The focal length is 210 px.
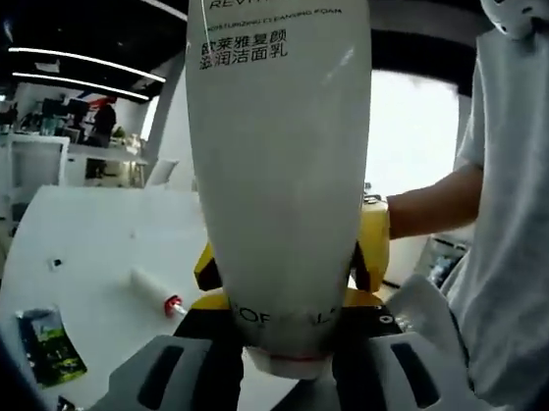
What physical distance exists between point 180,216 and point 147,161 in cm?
229.4

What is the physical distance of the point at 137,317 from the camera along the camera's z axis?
0.273 m

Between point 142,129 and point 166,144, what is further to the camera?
point 142,129

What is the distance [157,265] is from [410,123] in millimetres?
2720

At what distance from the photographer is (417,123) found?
6.348ft

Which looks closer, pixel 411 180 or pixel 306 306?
pixel 306 306

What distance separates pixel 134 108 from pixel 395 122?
597.1cm

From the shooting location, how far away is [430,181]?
1.906 meters

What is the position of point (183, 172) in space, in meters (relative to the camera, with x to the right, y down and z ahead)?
(-1.363, -0.479, 2.864)

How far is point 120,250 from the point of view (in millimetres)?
440

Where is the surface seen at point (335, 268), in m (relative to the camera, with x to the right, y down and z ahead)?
(0.021, 0.022, 0.067)

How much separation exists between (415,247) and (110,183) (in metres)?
5.004

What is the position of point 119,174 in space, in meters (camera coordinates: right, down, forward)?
(-3.256, -0.597, 3.429)

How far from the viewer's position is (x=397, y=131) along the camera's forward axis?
210.0cm

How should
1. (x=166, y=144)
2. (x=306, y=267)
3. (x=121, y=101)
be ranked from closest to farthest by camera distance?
(x=306, y=267)
(x=166, y=144)
(x=121, y=101)

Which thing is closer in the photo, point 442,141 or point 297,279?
point 297,279

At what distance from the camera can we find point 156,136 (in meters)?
2.498

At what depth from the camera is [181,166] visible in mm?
2809

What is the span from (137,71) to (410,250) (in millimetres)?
6093

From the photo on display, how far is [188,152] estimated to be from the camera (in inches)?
111.40

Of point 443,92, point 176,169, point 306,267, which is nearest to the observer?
point 306,267

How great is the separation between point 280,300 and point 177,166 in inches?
121.74

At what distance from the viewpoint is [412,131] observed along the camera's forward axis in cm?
198.4
